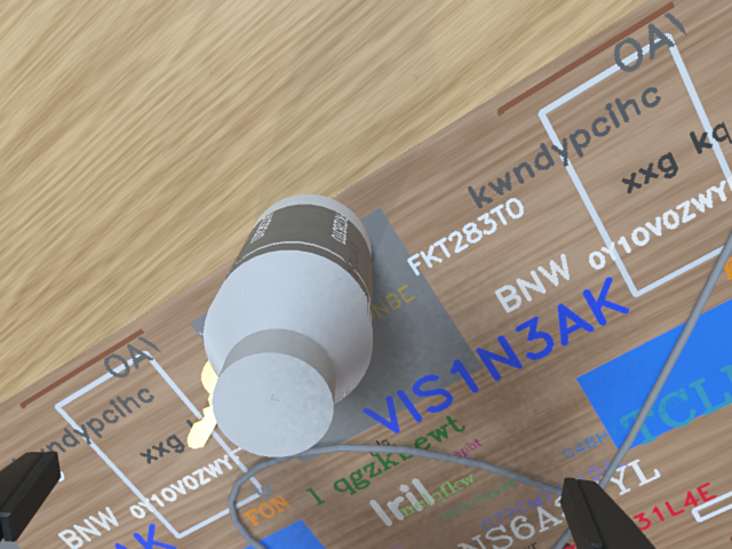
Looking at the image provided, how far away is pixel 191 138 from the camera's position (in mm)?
248

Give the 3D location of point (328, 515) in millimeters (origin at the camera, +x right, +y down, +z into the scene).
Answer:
(-18, 116, 313)

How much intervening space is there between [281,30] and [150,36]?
0.048 m

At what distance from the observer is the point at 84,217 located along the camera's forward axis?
26.0cm

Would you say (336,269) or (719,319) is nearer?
(336,269)

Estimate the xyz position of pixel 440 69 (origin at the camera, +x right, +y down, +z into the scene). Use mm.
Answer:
(27, -75, 239)

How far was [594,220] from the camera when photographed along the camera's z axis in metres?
0.260

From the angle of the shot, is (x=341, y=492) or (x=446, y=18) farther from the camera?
(x=341, y=492)

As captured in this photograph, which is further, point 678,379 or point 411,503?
point 411,503

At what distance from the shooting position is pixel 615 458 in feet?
0.978

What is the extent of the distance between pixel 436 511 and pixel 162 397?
0.457 ft

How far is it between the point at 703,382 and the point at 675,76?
134mm

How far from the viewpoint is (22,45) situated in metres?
0.236

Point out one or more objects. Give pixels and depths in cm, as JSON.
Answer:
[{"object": "bottle", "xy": [291, 326], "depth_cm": 17.0}]

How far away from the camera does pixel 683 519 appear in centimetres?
31.4

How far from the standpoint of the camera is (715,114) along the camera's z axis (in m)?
0.245

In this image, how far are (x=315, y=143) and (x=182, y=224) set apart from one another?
2.48 inches

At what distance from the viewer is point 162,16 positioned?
0.763ft
